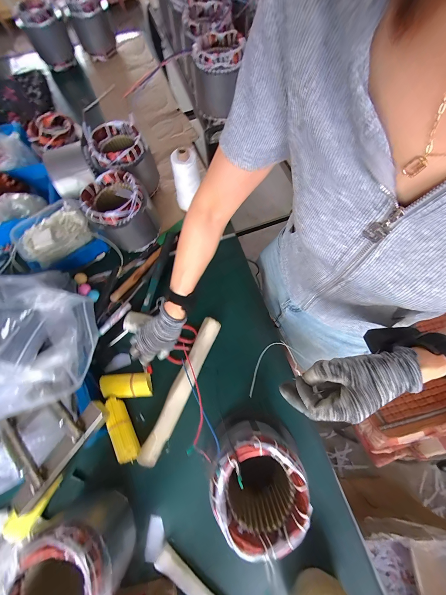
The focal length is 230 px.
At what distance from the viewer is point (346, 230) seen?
22.2 cm

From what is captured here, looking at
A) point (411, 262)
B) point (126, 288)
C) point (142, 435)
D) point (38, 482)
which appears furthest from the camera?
point (126, 288)

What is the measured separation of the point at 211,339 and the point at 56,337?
12.35 inches

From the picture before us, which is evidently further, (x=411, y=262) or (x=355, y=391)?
(x=355, y=391)

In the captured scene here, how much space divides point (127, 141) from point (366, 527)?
1.331 m

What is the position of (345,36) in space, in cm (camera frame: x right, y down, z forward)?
(7.5, -16.0, 13.8)

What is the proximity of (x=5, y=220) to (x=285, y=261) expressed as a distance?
0.717 meters

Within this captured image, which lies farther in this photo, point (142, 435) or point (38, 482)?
point (142, 435)

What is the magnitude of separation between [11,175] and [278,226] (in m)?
1.146

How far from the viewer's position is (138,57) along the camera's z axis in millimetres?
1019

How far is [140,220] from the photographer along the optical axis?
0.642 m

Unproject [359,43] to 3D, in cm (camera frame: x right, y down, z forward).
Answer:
(8.1, -15.0, 13.4)

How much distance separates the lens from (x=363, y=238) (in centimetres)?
21.5

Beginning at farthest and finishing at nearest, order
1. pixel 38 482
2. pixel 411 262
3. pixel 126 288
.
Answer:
1. pixel 126 288
2. pixel 38 482
3. pixel 411 262

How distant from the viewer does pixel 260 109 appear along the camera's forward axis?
0.755 ft

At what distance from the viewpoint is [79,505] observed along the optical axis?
415mm

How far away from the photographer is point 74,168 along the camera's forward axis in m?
0.560

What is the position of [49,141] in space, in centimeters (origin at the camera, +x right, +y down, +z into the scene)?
(-47.3, -42.6, 61.6)

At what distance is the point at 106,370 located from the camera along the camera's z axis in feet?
1.849

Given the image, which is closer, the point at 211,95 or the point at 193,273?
the point at 193,273

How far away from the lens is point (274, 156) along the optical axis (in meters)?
0.281

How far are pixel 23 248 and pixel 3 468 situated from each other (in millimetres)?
473

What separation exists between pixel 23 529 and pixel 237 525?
1.421 feet
